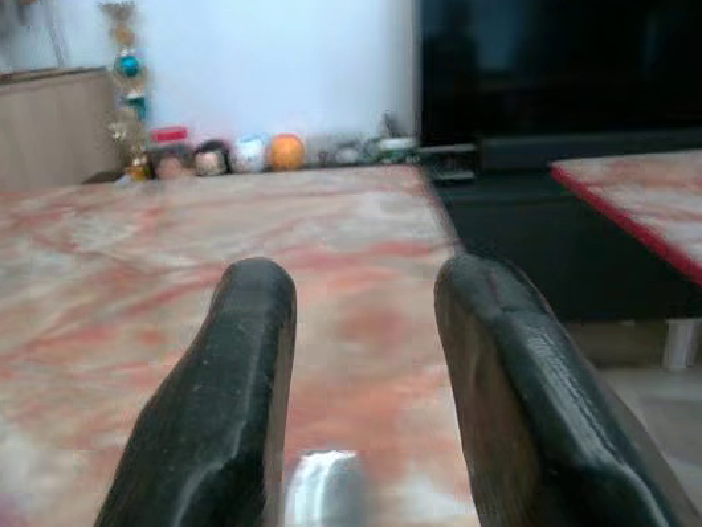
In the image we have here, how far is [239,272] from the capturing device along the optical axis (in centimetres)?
9.6

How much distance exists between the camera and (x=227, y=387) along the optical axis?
0.203 feet

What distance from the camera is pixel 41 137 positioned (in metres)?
1.143

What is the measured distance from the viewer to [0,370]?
386 millimetres

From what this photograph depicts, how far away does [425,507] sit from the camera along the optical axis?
0.256 m

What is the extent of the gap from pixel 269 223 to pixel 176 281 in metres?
0.175

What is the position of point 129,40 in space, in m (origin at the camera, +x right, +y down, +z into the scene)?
(-0.598, -0.602, 1.433)

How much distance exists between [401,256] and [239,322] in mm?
471

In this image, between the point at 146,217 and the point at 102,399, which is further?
the point at 146,217

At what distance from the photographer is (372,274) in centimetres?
50.4

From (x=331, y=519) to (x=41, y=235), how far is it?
1.971 feet

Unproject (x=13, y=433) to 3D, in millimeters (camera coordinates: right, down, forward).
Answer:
(-202, 102, 318)

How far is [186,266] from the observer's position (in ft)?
1.780

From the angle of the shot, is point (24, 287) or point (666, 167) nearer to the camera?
point (24, 287)

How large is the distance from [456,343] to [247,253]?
0.488 metres

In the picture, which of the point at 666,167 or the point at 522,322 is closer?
the point at 522,322

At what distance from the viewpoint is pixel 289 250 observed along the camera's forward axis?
1.861 ft
